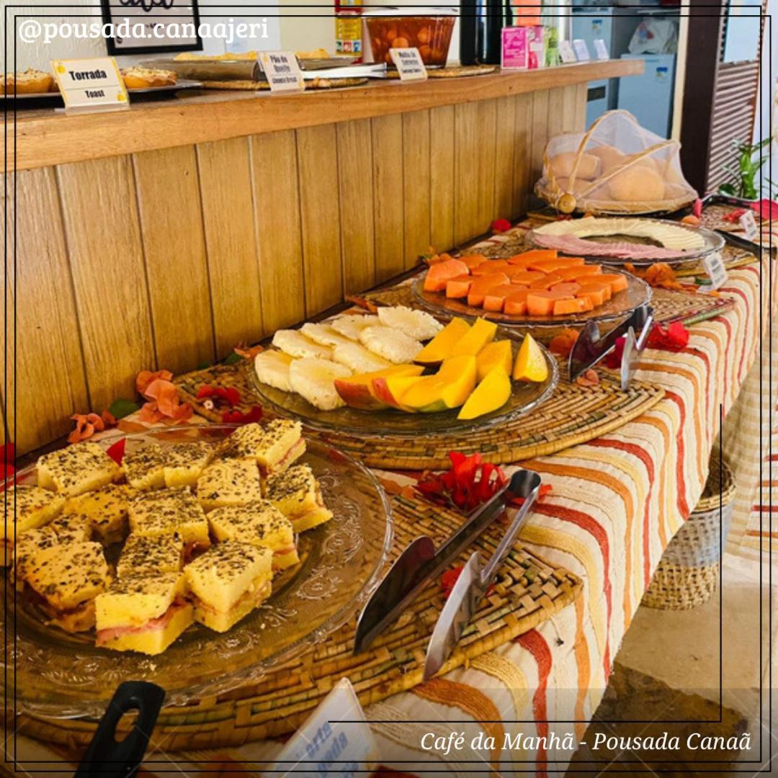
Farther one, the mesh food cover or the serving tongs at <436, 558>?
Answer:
The mesh food cover
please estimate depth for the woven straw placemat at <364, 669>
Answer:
35.7 in
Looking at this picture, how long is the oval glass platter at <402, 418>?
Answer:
10.9 in
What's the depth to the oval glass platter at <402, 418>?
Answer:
48.3 in
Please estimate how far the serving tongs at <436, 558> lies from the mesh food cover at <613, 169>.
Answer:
55.0 in
